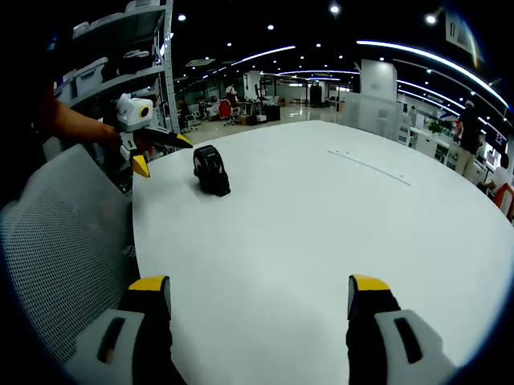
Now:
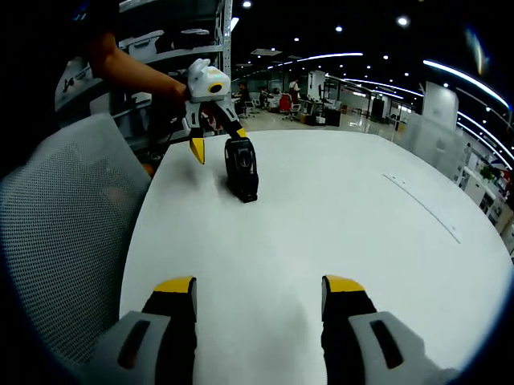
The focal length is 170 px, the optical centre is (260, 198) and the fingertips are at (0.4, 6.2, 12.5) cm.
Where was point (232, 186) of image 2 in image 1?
[205, 187]
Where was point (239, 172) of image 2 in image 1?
[211, 173]
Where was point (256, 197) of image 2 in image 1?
[229, 190]
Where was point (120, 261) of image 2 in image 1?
[127, 270]
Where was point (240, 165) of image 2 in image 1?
[212, 167]
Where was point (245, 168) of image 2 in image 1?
[216, 169]
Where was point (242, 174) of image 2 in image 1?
[213, 174]
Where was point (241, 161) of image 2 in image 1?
[212, 164]
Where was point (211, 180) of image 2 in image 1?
[185, 186]
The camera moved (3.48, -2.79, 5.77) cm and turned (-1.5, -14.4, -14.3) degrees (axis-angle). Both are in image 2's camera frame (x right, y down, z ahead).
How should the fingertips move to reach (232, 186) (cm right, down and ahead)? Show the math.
In image 1: (205, 187)
Lens distortion: too large to triangulate
Depth: about 29.9 cm
Right of the camera = (x - centre x) * depth / focal length = (232 - 260) * 29.9 / 170 = -4.9 cm
Down from the camera = (y - centre y) * depth / focal length = (186 - 198) * 29.9 / 170 = -2.1 cm
From the fingertips = (right, down, depth) - fingertips = (-4.9, -2.1, 29.9) - (0.4, 6.2, 12.5) = (-5.3, -8.3, 17.4) cm
Is that point where the fingertips would close? no
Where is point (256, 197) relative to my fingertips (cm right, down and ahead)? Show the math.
In image 1: (229, 190)
Lens distortion: small
Corrected for the turn = (229, 190) rotated by (1.5, 14.4, 14.3) degrees = (275, 184)
Shift in x = 275 - 256 = 19 px
Pixels from centre = 275 - 260 = 15 px
Depth = (focal length * move right - pixels from centre * move ahead) / shift = (170 * 3.48 - 15 * 5.77) / 19 = (591.6 - 86.55) / 19 = 505.05 / 19 = 26.6 cm
Right of the camera = (x - centre x) * depth / focal length = (256 - 260) * 26.6 / 170 = -0.6 cm
Down from the camera = (y - centre y) * depth / focal length = (197 - 198) * 26.6 / 170 = -0.2 cm
From the fingertips = (right, down, depth) - fingertips = (-0.6, -0.2, 26.6) - (0.4, 6.2, 12.5) = (-1.0, -6.4, 14.1) cm
Is that point where the fingertips would close? no
